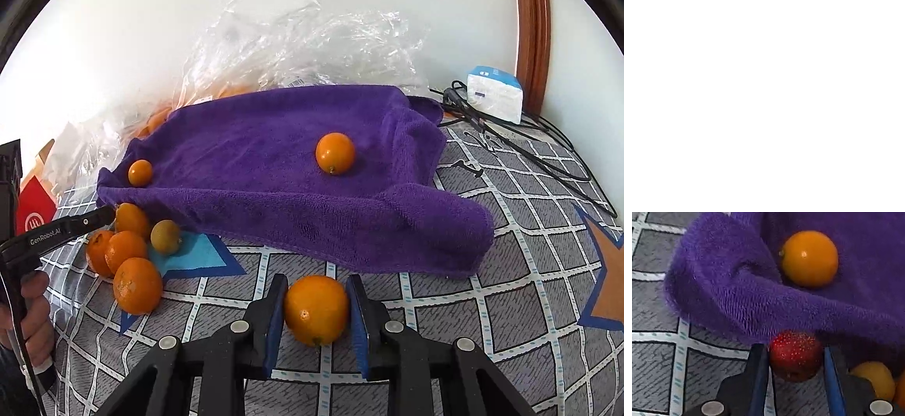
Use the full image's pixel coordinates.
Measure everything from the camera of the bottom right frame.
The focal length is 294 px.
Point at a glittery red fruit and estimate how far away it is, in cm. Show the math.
Pixel: (796, 356)
Edges: (795, 333), (795, 382)
Size in pixels = 382 - 333 = 49 px
Real size ~ 2.0 cm
Depth = focal length * real size / size in pixels = 294 * 2.0 / 49 = 12.0 cm
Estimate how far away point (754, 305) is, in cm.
12.7
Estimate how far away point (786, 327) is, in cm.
13.2
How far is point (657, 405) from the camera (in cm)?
10.5
